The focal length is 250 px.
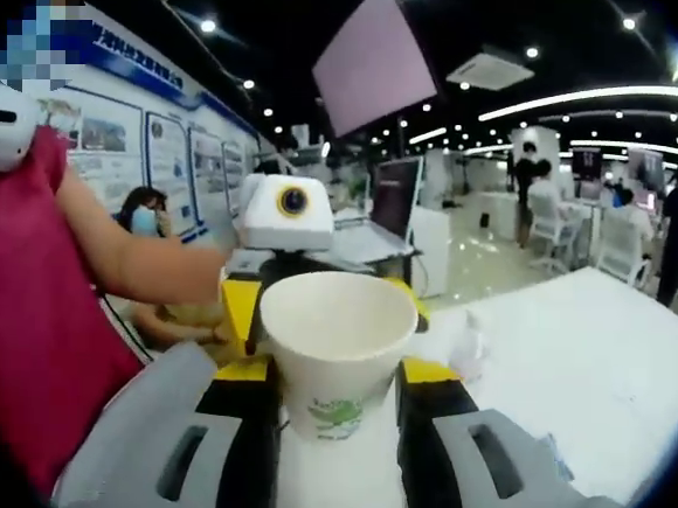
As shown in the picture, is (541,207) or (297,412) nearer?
(297,412)

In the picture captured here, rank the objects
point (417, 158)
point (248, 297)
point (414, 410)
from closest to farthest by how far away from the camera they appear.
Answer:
point (414, 410) → point (248, 297) → point (417, 158)

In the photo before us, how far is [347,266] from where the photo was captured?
195mm

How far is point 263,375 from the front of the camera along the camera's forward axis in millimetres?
85

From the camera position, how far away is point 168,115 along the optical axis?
61.95 inches

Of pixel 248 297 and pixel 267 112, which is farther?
pixel 267 112

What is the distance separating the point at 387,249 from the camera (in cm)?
66.8

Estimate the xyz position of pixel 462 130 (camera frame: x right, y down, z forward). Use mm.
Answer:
(2593, -2582, 4271)

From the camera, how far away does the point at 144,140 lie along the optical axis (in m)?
1.292

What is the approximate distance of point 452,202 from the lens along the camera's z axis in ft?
15.566

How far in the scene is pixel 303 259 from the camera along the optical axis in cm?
20.5

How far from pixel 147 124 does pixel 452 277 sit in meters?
3.257

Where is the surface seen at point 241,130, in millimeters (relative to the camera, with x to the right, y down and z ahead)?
(-1659, -2116, 3630)

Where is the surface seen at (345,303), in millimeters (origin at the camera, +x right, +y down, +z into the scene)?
(3, 20, 102)

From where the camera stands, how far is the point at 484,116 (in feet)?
12.490

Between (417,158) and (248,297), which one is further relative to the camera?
(417,158)

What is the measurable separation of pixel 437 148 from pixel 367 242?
4.743 metres

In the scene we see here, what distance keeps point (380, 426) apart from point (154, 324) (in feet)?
2.496

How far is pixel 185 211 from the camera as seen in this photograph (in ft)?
6.739

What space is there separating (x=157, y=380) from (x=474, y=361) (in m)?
0.366

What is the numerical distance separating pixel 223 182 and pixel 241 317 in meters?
3.483

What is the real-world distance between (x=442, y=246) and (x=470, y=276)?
2.637 feet

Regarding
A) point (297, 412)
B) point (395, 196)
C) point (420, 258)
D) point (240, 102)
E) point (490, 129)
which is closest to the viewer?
point (297, 412)
